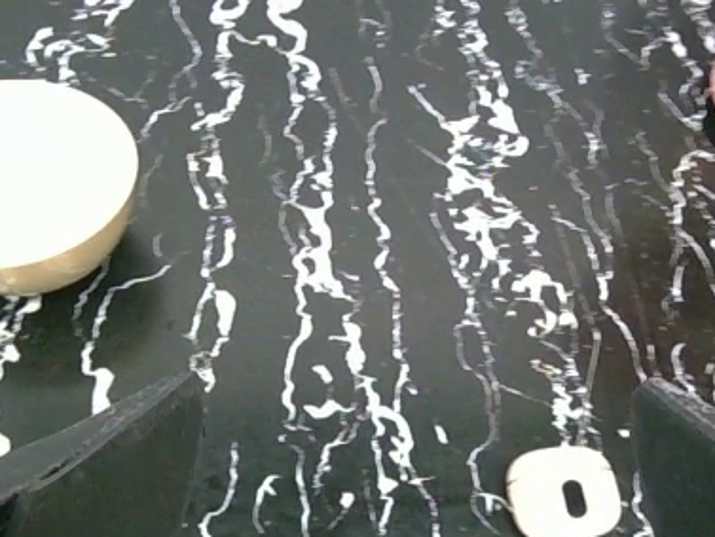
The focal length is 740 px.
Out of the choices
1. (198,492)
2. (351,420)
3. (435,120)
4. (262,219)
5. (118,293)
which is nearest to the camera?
(198,492)

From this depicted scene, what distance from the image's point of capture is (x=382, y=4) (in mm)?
565

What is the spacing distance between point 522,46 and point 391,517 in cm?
37.0

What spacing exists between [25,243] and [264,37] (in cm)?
23.7

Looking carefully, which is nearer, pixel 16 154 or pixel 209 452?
pixel 209 452

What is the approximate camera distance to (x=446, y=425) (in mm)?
381

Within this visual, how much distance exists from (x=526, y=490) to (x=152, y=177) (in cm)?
27.8

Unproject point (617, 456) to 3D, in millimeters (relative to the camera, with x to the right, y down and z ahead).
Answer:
(139, 100, 380)

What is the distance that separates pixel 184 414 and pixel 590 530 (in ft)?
0.859

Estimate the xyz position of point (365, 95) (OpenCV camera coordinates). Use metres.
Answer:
(0.006, -0.117, 0.509)

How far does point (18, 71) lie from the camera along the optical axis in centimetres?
48.5

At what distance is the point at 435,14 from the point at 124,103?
0.239 metres

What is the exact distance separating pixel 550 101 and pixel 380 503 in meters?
0.317

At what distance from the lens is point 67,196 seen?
0.390 m

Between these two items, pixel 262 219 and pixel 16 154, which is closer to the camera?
pixel 16 154

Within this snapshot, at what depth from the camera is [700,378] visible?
412 millimetres

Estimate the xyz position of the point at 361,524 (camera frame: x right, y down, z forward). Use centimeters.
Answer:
(0.2, 12.2, 34.9)

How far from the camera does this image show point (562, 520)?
1.104 ft

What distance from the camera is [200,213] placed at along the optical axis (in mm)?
440

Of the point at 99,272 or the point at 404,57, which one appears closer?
the point at 99,272

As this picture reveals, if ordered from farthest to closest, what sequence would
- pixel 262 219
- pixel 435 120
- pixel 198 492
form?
pixel 435 120
pixel 262 219
pixel 198 492

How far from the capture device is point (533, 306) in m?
0.428

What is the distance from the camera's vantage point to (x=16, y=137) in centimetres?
39.8
